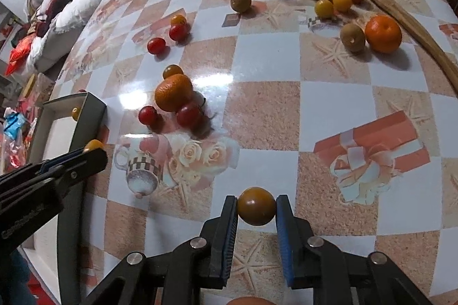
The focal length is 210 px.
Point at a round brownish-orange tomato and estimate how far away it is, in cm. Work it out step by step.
Pixel: (256, 206)
Edge pixels: (256, 186), (256, 226)
Size in the image = 226 − 186 = 40 px
Physical size ≈ 2.3 cm
Distance from the camera = focal length × physical size / size in the image = 210 × 2.3 / 40 = 12.1 cm
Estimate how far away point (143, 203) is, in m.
0.18
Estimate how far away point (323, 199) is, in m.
0.15
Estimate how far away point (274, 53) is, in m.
0.19
